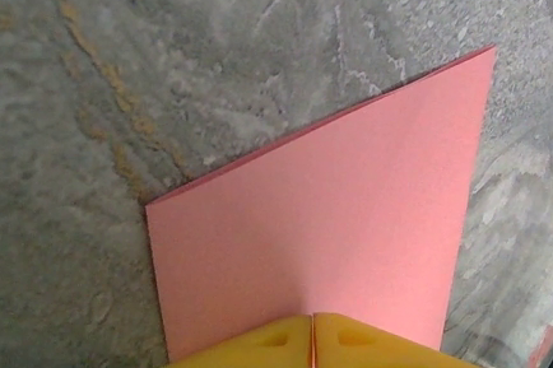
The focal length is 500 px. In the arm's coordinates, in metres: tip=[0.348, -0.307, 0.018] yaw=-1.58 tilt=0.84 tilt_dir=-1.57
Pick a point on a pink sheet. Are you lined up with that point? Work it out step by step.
Pink sheet: at (339, 218)
Spot straight below the gripper: (296, 331)
Error right in the image ≈ 0.012 m
Error up in the image ≈ 0.020 m
Image right, in the arm's axes = (cos(yaw), sin(yaw)) = (cos(-1.58), sin(-1.58)) = (-0.009, -1.000)
Image up, in the arm's axes = (-sin(yaw), cos(yaw)) = (1.000, -0.009)
Move = error right × image right + error up × image up = 0.012 × (-0.009, -1.000) + 0.020 × (1.000, -0.009) = (0.020, -0.012) m
Goal = tip + move = (0.348, -0.307) + (0.020, -0.012) = (0.368, -0.319) m
Length of the move = √(0.020² + (-0.012)²) = 0.023 m
Lined up (within 0.02 m)? 0.023 ≥ 0.02, so no
